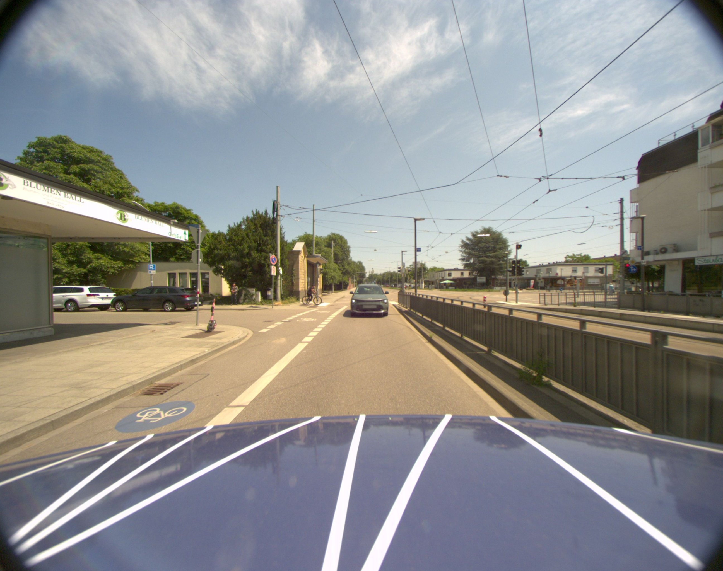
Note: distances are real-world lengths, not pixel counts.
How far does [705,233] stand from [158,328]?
30.3 m

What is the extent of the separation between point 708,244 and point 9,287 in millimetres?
31866

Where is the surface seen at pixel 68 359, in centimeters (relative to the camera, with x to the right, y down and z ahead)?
(-636, 154, 549)

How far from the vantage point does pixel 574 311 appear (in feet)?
45.1

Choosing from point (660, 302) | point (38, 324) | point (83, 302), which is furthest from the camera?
point (83, 302)

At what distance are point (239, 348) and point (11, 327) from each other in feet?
17.1

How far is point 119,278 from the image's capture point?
2289 centimetres

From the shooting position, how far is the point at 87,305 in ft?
45.5

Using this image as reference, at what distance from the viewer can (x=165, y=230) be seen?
321 inches

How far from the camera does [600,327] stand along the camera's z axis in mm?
9043

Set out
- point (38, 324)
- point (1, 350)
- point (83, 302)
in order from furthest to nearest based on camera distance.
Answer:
1. point (83, 302)
2. point (38, 324)
3. point (1, 350)

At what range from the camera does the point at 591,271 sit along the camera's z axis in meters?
65.8

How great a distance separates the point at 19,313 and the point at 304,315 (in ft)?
29.6

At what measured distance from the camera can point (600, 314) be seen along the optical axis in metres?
12.3

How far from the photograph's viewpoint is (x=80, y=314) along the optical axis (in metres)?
13.6

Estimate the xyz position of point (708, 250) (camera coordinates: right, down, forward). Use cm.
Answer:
(2168, -239, 1592)

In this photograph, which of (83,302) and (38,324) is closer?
(38,324)

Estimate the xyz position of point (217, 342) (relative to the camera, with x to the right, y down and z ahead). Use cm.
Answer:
(-422, 156, 736)

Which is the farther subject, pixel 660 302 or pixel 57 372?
pixel 660 302

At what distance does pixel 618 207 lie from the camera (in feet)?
65.9

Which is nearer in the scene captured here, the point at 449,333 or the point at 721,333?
the point at 449,333

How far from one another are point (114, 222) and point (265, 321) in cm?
622

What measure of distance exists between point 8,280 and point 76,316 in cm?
925
